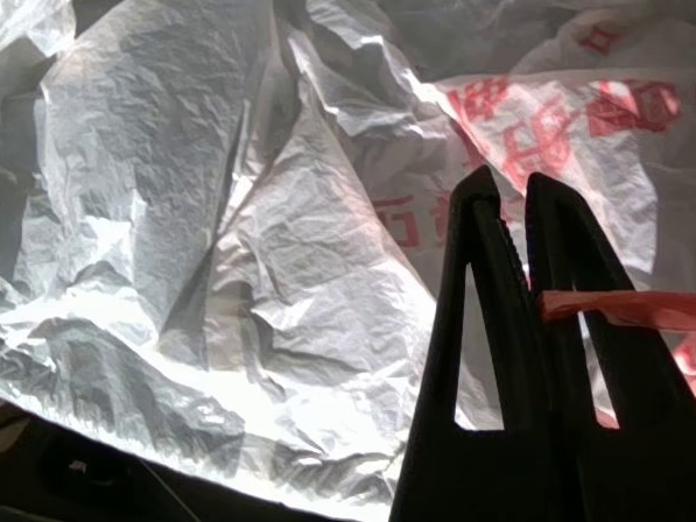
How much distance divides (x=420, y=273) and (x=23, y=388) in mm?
121

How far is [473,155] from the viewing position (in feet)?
0.748

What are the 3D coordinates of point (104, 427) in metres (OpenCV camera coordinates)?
(-0.072, 0.049, 0.240)

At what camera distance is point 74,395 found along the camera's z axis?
9.37 inches

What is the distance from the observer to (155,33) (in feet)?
0.818

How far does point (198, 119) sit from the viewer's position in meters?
0.248

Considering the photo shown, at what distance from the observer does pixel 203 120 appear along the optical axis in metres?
0.248

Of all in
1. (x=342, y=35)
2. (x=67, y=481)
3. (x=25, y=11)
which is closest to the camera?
(x=25, y=11)

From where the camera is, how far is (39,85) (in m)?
0.243

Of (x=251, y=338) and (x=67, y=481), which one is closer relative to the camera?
(x=251, y=338)

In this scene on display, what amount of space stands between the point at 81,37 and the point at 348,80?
8.5 centimetres

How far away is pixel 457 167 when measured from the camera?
233mm

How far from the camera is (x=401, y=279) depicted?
21.7 centimetres

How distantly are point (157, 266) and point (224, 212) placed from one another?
0.027m

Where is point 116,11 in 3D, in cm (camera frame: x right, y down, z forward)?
(-7.3, -8.0, 24.8)

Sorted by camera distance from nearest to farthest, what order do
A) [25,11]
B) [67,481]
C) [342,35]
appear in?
[25,11], [342,35], [67,481]

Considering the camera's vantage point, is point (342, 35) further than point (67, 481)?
No

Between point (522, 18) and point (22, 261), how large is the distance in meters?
0.175

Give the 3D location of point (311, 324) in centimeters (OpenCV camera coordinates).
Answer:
(-1.0, 1.9, 22.8)

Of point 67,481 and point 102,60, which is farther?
point 67,481

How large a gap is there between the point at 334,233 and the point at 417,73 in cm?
6.9

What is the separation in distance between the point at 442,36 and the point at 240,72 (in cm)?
7.2

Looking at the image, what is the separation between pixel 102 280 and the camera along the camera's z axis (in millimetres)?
233
